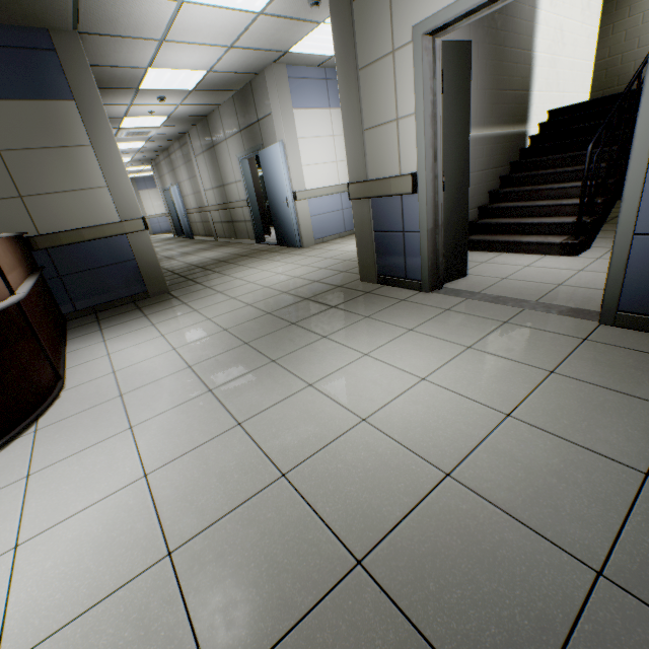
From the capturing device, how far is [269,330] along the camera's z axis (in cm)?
307

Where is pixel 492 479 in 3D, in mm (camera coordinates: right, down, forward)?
(667, 615, 1290)

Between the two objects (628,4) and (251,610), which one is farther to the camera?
(628,4)

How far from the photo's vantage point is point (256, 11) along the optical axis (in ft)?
13.4

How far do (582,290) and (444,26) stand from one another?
237cm

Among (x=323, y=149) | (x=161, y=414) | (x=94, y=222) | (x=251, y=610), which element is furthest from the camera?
(x=323, y=149)

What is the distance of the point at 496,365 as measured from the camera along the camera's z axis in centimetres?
199

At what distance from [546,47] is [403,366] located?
20.2 feet

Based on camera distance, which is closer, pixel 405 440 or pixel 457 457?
pixel 457 457

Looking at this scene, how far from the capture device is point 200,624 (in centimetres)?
99

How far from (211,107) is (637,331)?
30.0 ft

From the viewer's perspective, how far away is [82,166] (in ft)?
13.8

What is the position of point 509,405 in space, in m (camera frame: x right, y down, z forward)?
(0.95, 0.41, 1.66)

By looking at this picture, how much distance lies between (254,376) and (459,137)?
9.25ft

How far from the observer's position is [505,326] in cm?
243

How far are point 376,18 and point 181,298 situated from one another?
3.86m

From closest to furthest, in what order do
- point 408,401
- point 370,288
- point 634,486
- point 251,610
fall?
point 251,610 < point 634,486 < point 408,401 < point 370,288

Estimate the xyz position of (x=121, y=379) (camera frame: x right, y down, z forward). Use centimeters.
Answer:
(-162, 44, 259)

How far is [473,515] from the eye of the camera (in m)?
1.17

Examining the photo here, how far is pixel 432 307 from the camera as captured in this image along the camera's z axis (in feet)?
9.72

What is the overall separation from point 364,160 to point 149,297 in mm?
3755

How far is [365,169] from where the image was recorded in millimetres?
3398

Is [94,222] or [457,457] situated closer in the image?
[457,457]
